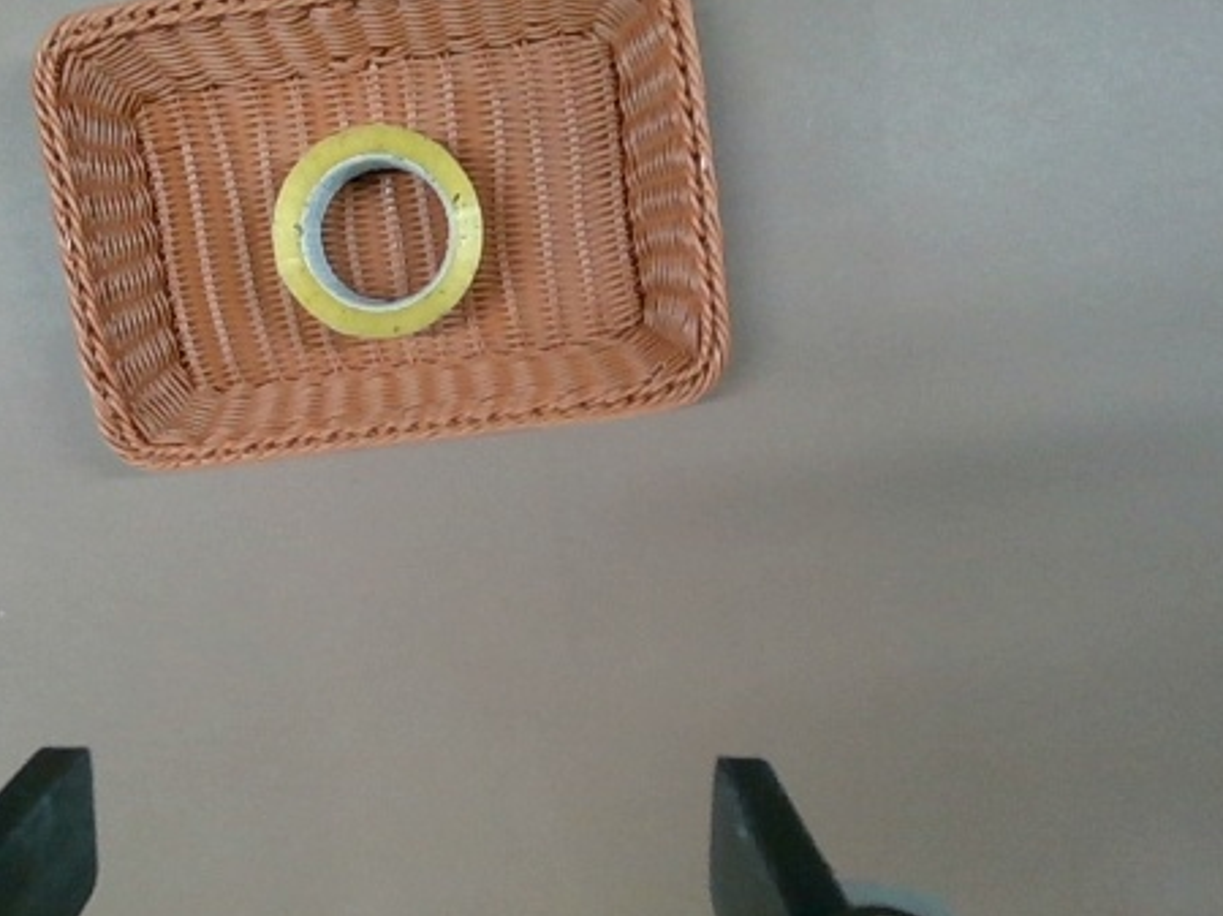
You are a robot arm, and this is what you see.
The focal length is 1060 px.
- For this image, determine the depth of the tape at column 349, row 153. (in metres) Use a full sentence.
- The estimated depth of the tape at column 349, row 153 from the camera is 0.561 metres.
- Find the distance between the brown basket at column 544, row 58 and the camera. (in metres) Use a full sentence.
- Measured from the camera, the brown basket at column 544, row 58 is 0.594 metres away.
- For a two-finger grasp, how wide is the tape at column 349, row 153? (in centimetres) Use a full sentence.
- A gripper closing on the tape at column 349, row 153 needs an opening of about 11.2 centimetres.
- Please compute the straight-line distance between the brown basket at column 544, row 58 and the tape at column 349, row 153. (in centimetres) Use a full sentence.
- The vector from the brown basket at column 544, row 58 to the tape at column 349, row 153 has a length of 12.8 centimetres.
